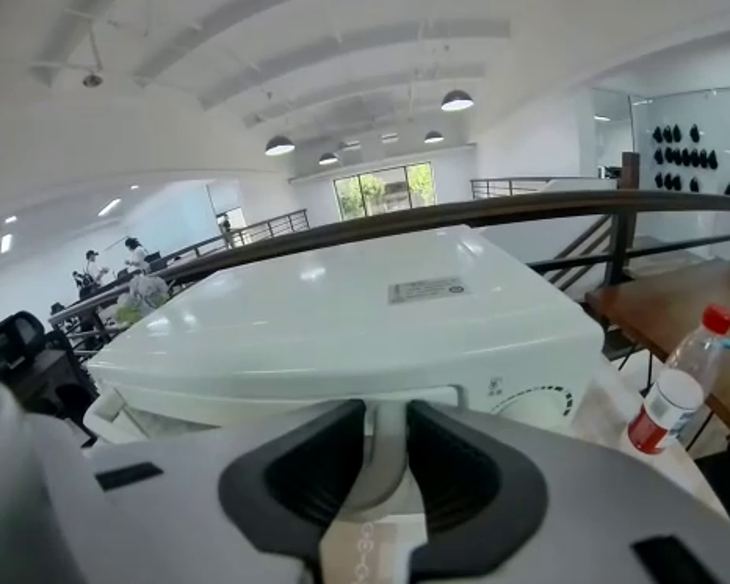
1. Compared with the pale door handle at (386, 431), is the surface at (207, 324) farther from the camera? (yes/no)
Yes
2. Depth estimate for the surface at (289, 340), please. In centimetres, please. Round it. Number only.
12
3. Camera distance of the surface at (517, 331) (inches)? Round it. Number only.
4
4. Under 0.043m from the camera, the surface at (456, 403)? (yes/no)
No
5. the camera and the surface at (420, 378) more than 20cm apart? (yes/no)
No
